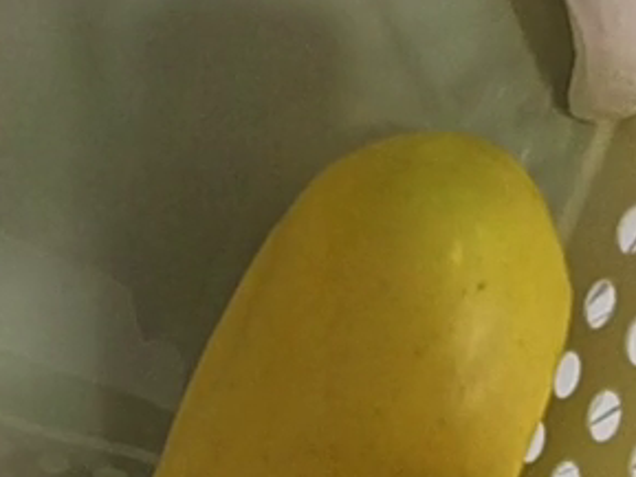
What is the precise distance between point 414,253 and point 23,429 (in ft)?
0.351

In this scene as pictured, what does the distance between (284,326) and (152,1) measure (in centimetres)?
7.3

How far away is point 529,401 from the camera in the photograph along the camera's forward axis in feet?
0.308

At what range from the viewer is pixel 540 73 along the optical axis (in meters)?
0.139

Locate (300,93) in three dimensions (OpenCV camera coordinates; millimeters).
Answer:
(-3, -26, 135)

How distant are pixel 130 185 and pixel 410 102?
54mm

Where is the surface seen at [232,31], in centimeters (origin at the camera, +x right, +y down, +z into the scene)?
(-1.5, -3.7, 13.0)

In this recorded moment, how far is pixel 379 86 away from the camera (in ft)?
0.446

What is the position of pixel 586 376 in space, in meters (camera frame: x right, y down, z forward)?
(0.048, 0.025, 0.128)

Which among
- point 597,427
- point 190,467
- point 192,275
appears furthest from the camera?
point 192,275

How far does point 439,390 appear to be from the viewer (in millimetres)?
83

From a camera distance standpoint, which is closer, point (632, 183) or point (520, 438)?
point (520, 438)

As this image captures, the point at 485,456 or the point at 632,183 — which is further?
the point at 632,183

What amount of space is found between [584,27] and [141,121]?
7.9 cm

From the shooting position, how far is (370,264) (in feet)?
0.270

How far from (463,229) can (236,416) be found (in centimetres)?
3.3

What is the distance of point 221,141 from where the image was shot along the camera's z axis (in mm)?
136

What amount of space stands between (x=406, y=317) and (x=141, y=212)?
7.2 cm

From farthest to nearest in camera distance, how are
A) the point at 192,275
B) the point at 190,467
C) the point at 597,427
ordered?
the point at 192,275
the point at 597,427
the point at 190,467

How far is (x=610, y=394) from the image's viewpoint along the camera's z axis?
0.120m

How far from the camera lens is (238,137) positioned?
13.6 cm

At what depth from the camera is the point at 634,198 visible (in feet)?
0.423

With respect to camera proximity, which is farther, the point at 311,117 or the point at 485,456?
the point at 311,117
